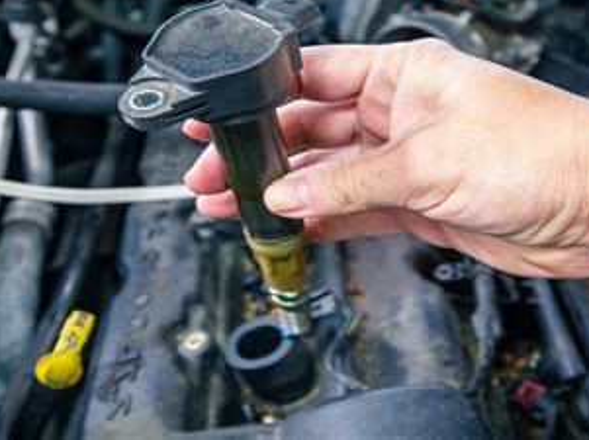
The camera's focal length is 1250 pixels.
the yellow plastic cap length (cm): 4.5
